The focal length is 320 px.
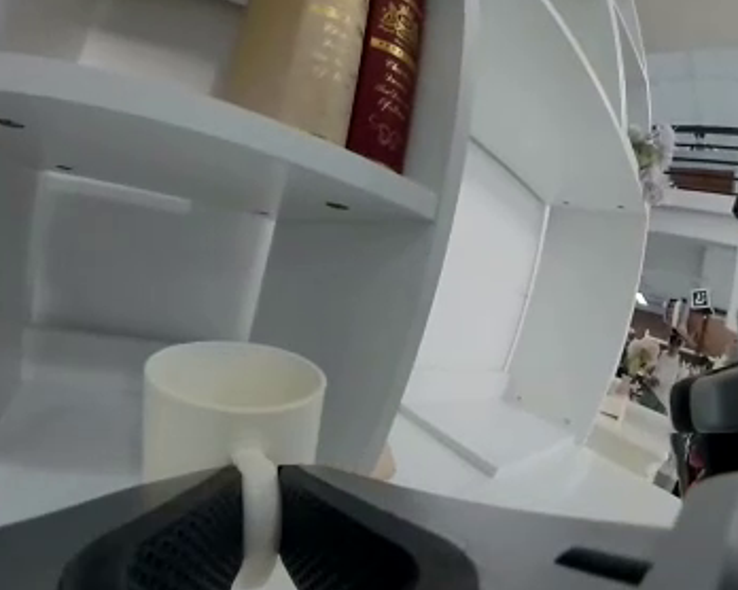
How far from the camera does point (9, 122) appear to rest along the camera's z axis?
7.5 cm

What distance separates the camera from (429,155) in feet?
0.64

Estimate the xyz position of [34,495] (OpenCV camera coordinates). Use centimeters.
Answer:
(-20.4, 13.5, 10.8)

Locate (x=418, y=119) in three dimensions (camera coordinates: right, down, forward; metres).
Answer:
(0.037, -0.110, 0.202)

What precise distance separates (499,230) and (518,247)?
10.2 cm

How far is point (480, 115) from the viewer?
51.1 cm

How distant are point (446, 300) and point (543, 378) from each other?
1.278ft

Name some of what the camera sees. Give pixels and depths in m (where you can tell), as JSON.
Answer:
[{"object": "cream book", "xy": [302, 7]}, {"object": "dark red book", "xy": [391, 43], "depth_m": 0.182}, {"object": "cup", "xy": [232, 408]}]

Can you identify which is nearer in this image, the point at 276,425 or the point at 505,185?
the point at 276,425

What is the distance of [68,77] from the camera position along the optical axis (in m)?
0.07

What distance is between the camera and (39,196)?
0.20 meters

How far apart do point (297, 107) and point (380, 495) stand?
0.572ft

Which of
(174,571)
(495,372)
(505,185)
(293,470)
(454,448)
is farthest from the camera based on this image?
(495,372)

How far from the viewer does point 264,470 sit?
0.10 m

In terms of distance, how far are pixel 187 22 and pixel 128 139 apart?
29.3 cm

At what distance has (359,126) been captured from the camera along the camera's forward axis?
0.18 meters

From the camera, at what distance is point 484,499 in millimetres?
367

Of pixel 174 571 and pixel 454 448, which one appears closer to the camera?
pixel 174 571
